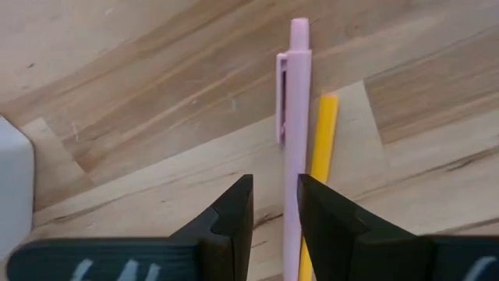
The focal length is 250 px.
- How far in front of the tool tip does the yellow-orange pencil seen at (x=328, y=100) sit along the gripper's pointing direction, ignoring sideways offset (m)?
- 0.007m
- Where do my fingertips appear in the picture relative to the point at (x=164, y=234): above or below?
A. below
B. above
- B
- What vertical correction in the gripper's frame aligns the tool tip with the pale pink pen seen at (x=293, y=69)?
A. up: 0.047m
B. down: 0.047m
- A
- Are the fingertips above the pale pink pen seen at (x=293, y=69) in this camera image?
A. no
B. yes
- A
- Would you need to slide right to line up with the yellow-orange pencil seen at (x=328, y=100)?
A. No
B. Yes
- B
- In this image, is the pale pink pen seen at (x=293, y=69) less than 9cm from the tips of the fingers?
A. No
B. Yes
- B
